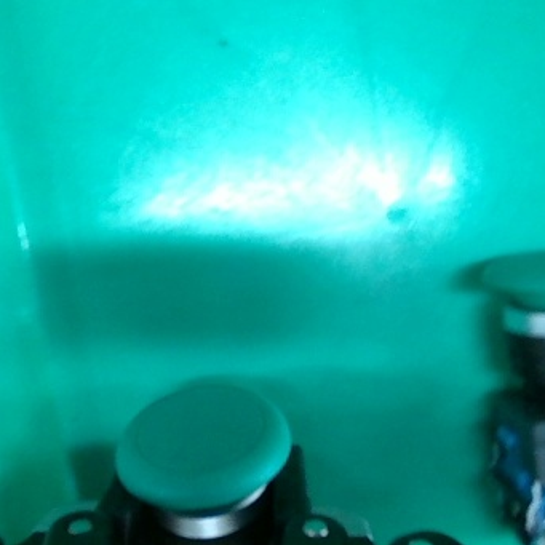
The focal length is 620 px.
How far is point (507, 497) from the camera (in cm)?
17.2
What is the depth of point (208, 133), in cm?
17.7
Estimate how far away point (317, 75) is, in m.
0.176
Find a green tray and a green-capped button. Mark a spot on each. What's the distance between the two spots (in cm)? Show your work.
Green tray: pixel (219, 127), depth ≈ 17.7 cm
Green-capped button: pixel (210, 443), depth ≈ 13.4 cm
Offset across the image ≈ 7.8 cm
Depth offset = 17.7 - 13.4 = 4.3 cm
Distance = sqrt(offset across the image^2 + depth offset^2) = sqrt(7.8^2 + 4.3^2) = 8.9 cm
